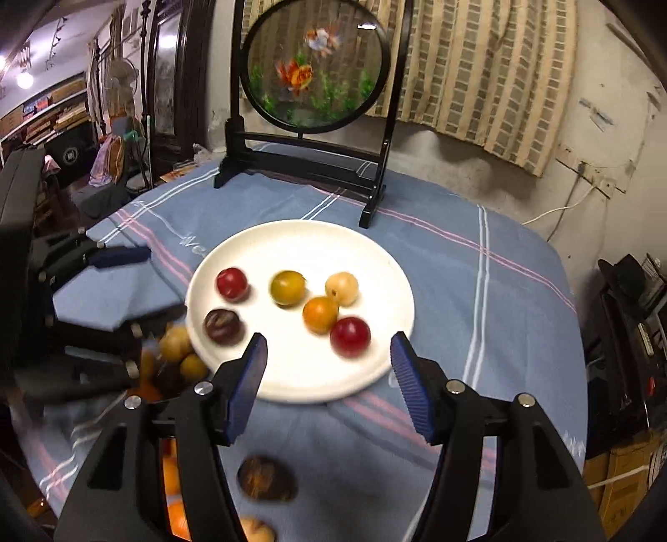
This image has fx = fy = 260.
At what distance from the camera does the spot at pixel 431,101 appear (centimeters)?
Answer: 76.8
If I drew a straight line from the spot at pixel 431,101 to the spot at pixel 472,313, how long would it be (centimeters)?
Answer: 87.5
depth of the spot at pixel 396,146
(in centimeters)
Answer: 97.0
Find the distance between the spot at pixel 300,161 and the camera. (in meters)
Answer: 0.488
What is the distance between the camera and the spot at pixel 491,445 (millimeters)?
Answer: 174
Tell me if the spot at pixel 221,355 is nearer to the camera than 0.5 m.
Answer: yep
